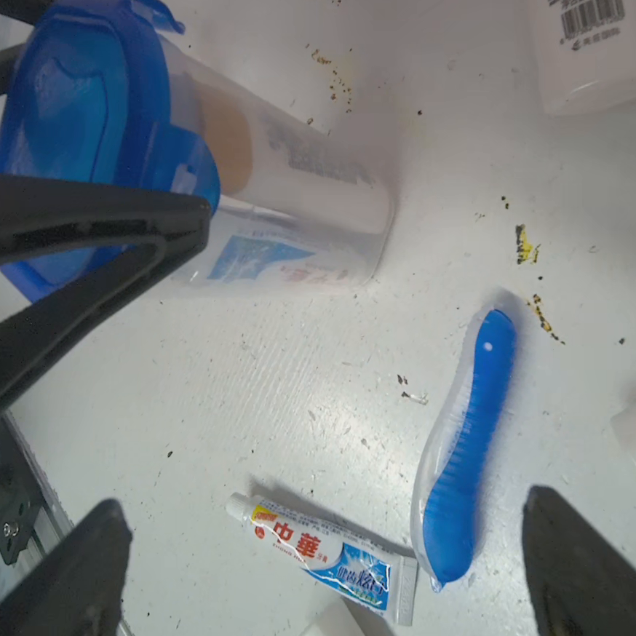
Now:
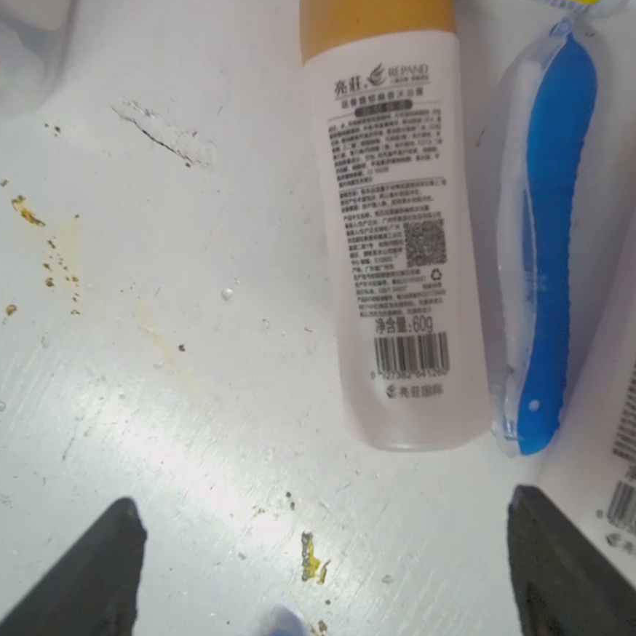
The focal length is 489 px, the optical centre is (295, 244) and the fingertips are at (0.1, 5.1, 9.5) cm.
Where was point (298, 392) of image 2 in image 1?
[508, 117]
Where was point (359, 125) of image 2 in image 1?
out of view
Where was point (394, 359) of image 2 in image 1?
[577, 22]
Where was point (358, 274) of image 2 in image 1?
out of view
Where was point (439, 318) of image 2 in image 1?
out of view
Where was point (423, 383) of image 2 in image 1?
[602, 29]
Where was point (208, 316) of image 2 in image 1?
[438, 85]
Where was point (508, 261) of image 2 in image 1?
out of view
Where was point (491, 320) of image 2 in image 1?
out of view
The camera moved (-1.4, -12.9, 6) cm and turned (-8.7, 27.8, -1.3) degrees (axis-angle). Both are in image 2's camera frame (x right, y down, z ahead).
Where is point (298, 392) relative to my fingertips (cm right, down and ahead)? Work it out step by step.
In image 1: (508, 117)
Lens distortion: small
With the camera's turn undone = (508, 117) rotated by (8.7, -27.8, 1.3) degrees = (266, 50)
Disparity in y = 50 − 392 = -342 px
Pixels from centre = 50 − 244 = -194 px
Depth = (focal length × move down − pixels from centre × move ahead) ÷ disparity = (489 × (-12.9) − (-194) × 6) ÷ (-342) = (-6308.1 − (-1164)) ÷ (-342) = -5144.1 ÷ (-342) = 15.0 cm
Right of the camera ≈ 0.1 cm
Down from the camera ≈ 4.3 cm
From the fingertips = (right, down, depth) − fingertips = (0.1, 4.3, 15.0) − (0.1, 5.1, 9.5) = (0.0, -0.8, 5.5) cm
Between the fingers? no
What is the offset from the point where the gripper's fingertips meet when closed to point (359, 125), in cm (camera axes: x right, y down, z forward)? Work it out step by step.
In image 1: out of view, so can't triangulate
Estimated depth ≈ 13.0 cm
Right of the camera ≈ 1.7 cm
Down from the camera ≈ -3.0 cm
From the fingertips = (right, down, depth) − fingertips = (1.7, -3.0, 13.0) − (0.1, 5.1, 9.5) = (1.6, -8.1, 3.5) cm
Between the fingers? no
